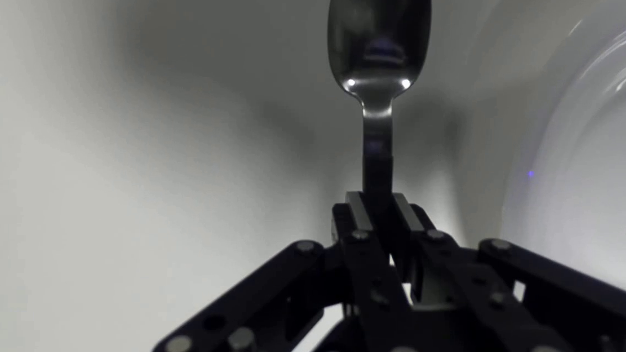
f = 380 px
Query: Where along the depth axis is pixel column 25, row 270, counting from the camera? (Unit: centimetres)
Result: 23.7 centimetres.
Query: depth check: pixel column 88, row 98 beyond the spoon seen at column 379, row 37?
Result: Yes.
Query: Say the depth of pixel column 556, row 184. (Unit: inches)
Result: 8.2 inches.
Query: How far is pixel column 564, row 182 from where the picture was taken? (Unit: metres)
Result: 0.207 metres.
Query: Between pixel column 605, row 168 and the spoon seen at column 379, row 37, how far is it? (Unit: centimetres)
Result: 14.9 centimetres.
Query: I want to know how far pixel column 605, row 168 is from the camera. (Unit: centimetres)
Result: 20.4 centimetres.
